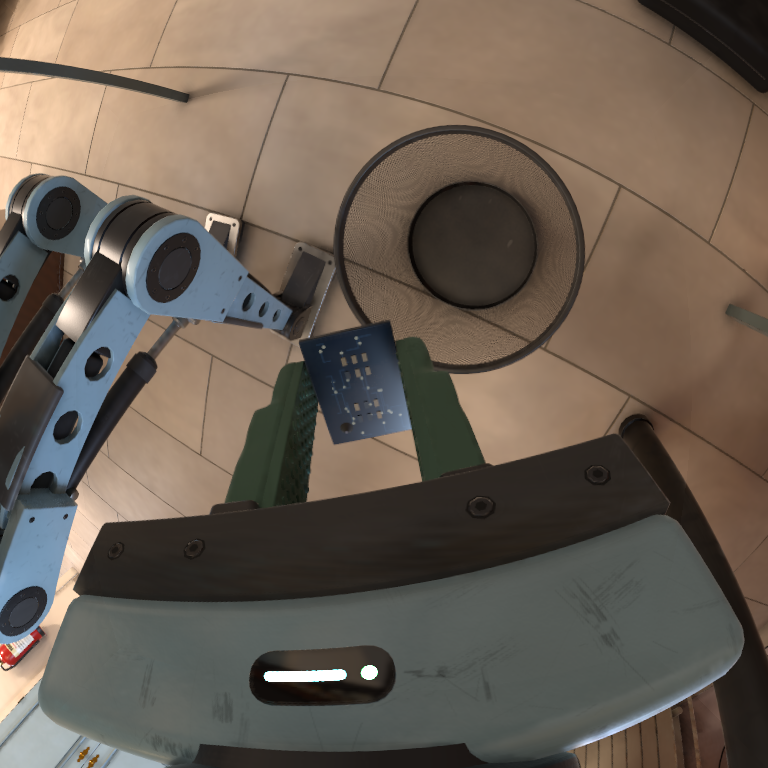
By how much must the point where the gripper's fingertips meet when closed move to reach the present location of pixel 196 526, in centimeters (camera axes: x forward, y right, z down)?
(-8.7, -2.4, 3.2)

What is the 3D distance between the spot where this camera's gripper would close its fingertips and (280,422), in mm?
46

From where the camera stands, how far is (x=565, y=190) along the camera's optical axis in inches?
12.32

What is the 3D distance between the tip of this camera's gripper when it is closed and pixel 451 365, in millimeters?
281

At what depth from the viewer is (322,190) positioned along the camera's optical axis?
25.91 inches

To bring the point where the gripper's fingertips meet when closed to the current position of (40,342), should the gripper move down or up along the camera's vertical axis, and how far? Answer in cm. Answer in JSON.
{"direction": "up", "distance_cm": 3.2}

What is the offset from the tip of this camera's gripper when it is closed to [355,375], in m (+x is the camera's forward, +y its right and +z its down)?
(-0.001, 0.000, 0.001)

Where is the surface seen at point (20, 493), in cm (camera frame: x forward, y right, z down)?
(23.0, -32.0, 9.6)

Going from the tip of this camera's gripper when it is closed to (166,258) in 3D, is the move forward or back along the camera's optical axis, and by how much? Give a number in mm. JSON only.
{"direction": "forward", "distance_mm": 132}

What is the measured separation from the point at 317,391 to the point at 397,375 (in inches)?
1.27

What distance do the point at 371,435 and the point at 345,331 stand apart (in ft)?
0.159

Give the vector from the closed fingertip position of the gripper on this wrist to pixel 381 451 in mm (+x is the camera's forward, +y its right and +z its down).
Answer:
(672, 6, 148)

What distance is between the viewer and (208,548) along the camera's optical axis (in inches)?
2.38

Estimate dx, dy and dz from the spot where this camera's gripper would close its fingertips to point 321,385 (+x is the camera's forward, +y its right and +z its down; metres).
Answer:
(0.000, -0.013, 0.005)

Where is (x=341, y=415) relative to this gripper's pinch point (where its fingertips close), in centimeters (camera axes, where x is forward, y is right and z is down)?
(0.8, -0.6, 1.8)

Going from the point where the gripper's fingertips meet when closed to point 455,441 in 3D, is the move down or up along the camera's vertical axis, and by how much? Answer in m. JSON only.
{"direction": "down", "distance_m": 0.018}

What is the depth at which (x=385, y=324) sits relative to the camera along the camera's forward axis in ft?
0.464

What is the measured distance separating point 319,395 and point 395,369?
32 millimetres

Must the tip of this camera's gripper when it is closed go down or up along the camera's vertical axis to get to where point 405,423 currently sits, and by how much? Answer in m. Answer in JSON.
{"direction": "down", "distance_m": 0.021}

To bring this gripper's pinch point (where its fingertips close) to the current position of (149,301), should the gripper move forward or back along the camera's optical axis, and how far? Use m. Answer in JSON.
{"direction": "forward", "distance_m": 0.141}
